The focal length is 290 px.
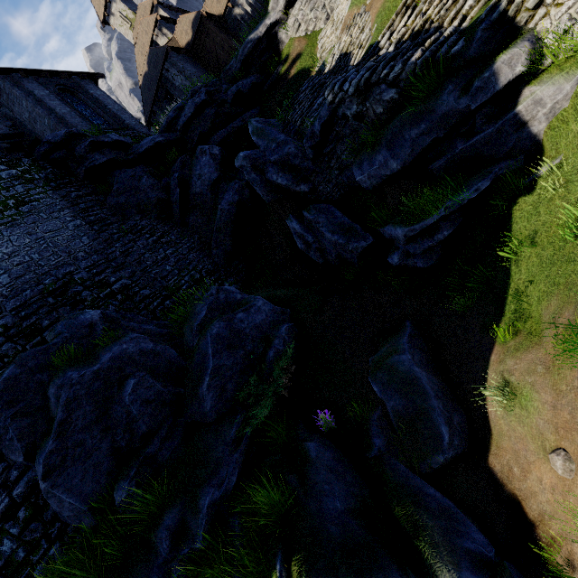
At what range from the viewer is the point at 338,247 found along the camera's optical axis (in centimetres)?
1095

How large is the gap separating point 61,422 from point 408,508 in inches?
302

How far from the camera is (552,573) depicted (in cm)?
396

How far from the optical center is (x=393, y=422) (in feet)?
20.7

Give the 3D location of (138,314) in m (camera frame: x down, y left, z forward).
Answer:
(1.07, 6.25, 12.02)

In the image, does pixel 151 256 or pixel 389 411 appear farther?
pixel 151 256

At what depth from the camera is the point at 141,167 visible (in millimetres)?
16719

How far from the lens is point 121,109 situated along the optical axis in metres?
20.5

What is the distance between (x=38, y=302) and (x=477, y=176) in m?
14.4

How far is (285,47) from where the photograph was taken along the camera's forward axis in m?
18.7

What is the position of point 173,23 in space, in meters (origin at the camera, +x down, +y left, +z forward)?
(-27.34, 11.83, 29.70)

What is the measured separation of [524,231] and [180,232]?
15207mm

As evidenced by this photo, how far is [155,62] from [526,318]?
105 ft

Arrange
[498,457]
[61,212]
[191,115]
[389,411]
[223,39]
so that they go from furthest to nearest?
1. [223,39]
2. [191,115]
3. [61,212]
4. [389,411]
5. [498,457]

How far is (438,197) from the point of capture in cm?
673

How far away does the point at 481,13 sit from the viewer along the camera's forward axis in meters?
6.04

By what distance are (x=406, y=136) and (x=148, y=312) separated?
1127 cm

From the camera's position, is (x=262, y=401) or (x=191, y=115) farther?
(x=191, y=115)

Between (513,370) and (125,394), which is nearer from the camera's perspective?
(513,370)

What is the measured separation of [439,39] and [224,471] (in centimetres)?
1126

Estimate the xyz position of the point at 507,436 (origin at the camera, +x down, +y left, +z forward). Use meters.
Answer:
(2.58, -3.81, 5.05)

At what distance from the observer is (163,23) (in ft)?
93.6

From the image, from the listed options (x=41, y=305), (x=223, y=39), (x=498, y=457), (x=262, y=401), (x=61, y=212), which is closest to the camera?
(x=498, y=457)
